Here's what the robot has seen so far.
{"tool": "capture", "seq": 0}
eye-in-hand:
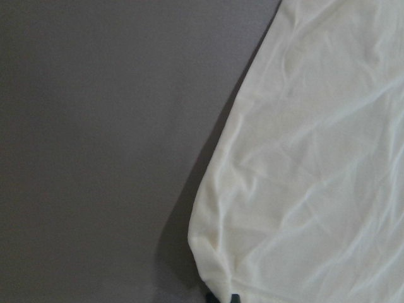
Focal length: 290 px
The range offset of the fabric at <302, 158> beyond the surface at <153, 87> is 40 millimeters.
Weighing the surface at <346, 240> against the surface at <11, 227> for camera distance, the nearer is the surface at <11, 227>.
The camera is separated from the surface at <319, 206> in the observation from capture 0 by 192 millimeters.
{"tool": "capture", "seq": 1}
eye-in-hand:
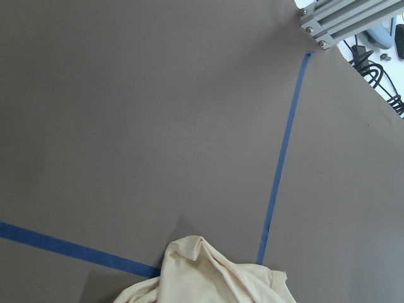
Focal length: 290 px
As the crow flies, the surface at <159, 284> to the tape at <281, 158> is 214 millimeters.
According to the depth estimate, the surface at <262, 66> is 380 millimeters from the camera.
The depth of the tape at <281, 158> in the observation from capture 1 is 379 millimeters.
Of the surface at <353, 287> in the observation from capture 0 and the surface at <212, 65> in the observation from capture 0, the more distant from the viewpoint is the surface at <353, 287> in the observation from capture 0.
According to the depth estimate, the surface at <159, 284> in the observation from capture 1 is 261 millimeters from the camera.
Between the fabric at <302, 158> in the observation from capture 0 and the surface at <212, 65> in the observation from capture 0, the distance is 81 millimeters.
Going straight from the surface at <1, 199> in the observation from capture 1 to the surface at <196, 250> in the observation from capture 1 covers 172 millimeters.
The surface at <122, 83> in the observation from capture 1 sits 273 millimeters from the camera.
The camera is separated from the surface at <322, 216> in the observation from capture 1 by 412 millimeters.
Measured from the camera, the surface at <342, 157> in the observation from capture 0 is 196 millimeters away.
